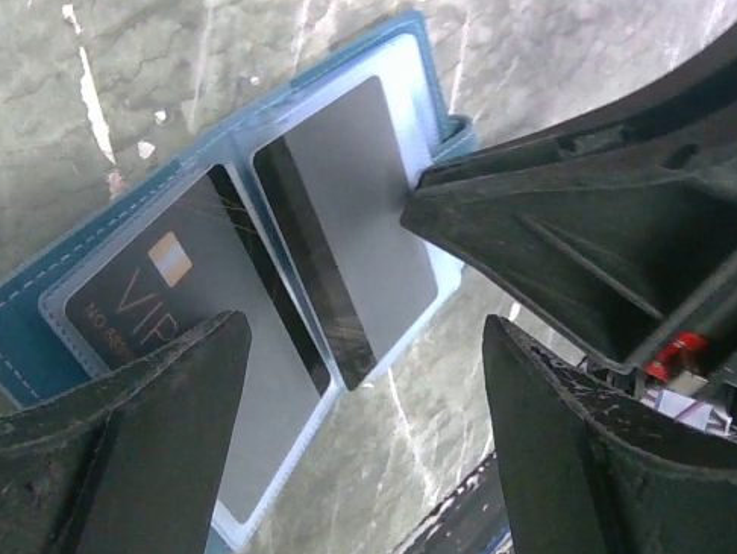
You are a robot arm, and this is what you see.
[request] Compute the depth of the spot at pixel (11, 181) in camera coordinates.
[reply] 12.4 cm.
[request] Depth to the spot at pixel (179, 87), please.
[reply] 14.5 cm.
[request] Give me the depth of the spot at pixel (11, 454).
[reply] 6.3 cm.
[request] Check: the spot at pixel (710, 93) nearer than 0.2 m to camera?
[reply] Yes.
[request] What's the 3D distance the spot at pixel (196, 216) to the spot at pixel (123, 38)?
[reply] 4.3 cm.
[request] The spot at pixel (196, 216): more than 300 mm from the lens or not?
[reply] No.
